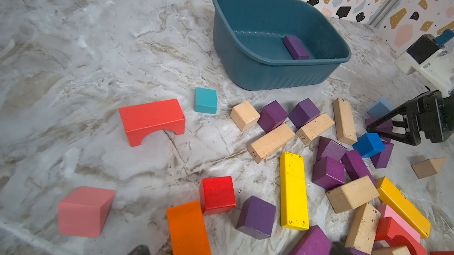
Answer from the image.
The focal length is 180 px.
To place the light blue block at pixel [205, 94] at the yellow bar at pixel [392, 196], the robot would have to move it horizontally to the right in the image.
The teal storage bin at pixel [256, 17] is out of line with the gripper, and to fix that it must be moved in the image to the left.
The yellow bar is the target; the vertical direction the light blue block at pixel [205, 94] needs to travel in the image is down.
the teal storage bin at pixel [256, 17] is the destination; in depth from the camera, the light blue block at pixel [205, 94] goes farther
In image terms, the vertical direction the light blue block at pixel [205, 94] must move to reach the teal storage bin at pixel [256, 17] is up.
